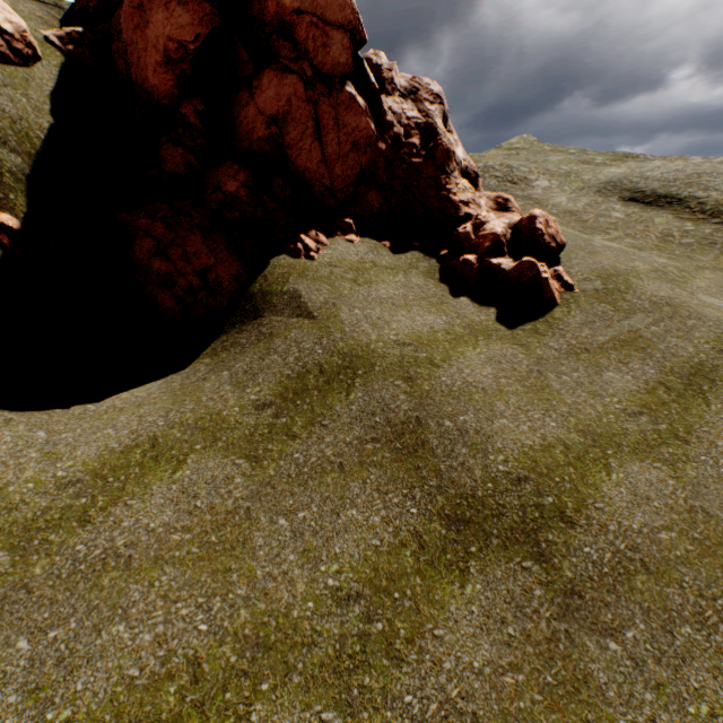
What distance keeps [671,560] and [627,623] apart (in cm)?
115

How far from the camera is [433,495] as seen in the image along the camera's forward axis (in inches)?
217

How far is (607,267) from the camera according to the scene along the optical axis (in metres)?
10.3

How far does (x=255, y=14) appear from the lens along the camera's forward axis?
8.88 m

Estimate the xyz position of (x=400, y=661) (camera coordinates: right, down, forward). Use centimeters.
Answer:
(46, 351, 423)

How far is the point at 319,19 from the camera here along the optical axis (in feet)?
28.3

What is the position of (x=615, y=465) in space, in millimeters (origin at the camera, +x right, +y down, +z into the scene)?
(4138, 1705, 5898)

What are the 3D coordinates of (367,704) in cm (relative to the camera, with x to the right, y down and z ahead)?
(7, 378, 398)

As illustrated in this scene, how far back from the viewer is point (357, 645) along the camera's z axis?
4.31 metres

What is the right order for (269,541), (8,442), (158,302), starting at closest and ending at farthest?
(269,541), (8,442), (158,302)

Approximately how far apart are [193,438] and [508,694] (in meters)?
5.38

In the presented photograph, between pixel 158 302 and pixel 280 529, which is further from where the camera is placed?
pixel 158 302

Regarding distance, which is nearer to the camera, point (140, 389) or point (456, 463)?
point (456, 463)

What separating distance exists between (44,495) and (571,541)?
7.54 metres

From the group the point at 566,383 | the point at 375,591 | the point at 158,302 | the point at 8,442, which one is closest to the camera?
the point at 375,591

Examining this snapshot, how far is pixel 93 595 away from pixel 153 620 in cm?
84

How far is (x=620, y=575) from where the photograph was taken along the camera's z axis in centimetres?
484

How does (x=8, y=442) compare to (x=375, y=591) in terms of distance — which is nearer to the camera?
(x=375, y=591)

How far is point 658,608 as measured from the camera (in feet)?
15.2

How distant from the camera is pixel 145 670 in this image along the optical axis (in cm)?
390

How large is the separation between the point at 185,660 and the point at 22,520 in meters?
3.03

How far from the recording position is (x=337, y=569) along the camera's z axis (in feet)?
15.8

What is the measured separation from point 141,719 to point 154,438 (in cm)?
346
